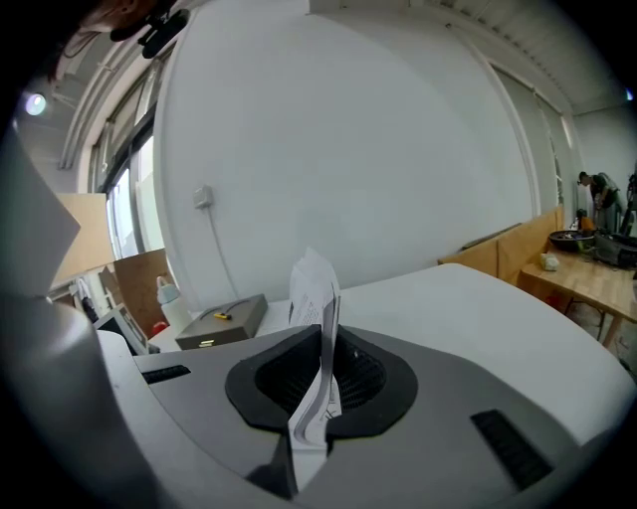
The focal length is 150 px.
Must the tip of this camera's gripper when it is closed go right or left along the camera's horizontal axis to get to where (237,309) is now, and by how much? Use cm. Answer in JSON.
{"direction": "left", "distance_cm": 24.4}

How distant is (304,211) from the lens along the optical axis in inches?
21.64

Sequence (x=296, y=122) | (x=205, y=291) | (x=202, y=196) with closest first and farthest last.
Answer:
1. (x=296, y=122)
2. (x=202, y=196)
3. (x=205, y=291)

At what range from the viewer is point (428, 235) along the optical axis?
0.55 m

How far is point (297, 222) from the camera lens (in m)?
0.56

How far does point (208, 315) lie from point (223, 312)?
0.228 feet

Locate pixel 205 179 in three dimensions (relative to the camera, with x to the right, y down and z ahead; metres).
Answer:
(-0.536, -0.330, 0.531)

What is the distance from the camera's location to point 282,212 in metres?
0.55

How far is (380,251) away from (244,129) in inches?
30.05

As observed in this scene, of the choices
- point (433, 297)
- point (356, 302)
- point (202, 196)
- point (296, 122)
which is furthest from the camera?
point (202, 196)

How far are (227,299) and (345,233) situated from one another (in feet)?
2.08

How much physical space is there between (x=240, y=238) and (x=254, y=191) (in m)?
0.20

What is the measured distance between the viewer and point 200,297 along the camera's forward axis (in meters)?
0.64

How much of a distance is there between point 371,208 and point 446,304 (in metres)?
0.41

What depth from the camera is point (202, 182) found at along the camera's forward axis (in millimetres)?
534

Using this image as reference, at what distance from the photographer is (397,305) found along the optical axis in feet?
0.96

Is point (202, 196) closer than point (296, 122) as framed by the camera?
No

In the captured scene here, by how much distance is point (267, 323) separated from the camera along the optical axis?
0.36m

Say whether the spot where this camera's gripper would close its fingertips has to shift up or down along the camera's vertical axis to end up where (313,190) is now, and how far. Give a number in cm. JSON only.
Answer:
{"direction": "up", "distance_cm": 28.5}

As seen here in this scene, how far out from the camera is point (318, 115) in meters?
0.47

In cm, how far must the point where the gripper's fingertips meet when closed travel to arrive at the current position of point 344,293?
32.8

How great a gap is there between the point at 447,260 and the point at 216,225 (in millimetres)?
987

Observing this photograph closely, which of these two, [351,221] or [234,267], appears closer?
[351,221]

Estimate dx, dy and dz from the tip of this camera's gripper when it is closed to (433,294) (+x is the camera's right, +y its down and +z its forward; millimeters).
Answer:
(243, 39, 173)

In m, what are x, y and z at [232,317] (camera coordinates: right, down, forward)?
(-0.241, 0.170, 0.339)

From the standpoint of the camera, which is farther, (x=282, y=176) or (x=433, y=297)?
(x=282, y=176)

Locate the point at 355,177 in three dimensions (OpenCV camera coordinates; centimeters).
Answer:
(11.5, -28.0, 51.7)
